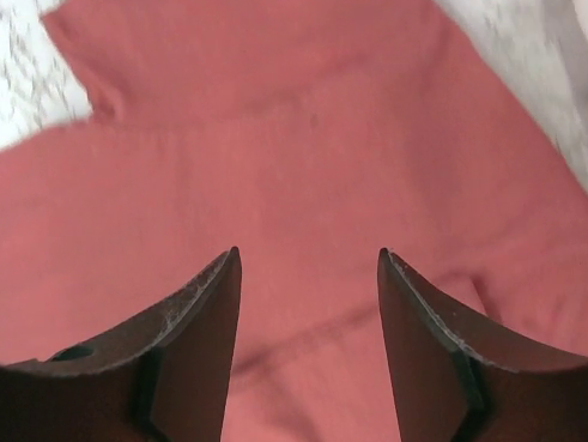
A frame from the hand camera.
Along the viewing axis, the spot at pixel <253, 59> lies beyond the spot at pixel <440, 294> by 0.165 m.
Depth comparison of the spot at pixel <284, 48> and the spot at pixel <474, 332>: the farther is the spot at pixel <284, 48>.
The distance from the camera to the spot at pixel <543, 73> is 0.218 m.
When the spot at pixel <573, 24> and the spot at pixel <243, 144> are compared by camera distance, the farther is the spot at pixel <243, 144>.
